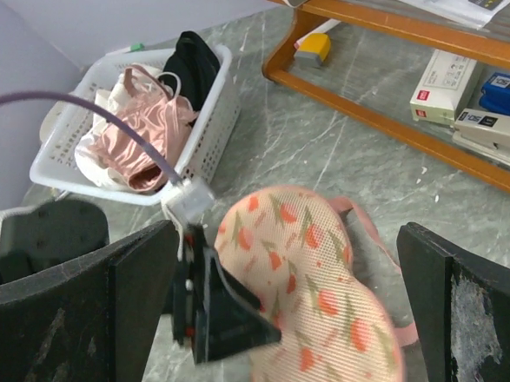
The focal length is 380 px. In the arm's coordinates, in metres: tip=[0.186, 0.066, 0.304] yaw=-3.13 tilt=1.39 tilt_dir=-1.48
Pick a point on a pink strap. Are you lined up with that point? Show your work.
Pink strap: at (341, 203)
Spot straight below the gripper: (411, 327)
Error right in the picture ≈ -0.066 m
Error up in the picture ≈ 0.153 m
Picture right, in the arm's axes = (cos(yaw), sin(yaw)) = (cos(-3.13), sin(-3.13)) = (-1.000, -0.012)
Picture up, in the arm's axes = (-sin(yaw), cos(yaw)) = (0.012, -1.000)
Move = error right * picture right + error up * picture up = -0.066 * (-1.000, -0.012) + 0.153 * (0.012, -1.000) = (0.068, -0.152) m
Target = tip + move = (0.186, 0.066) + (0.068, -0.152) = (0.254, -0.086) m
Length of the move = sqrt(0.068^2 + (-0.152)^2) = 0.167 m
Lined up (within 0.02 m)? 0.167 >= 0.02, so no
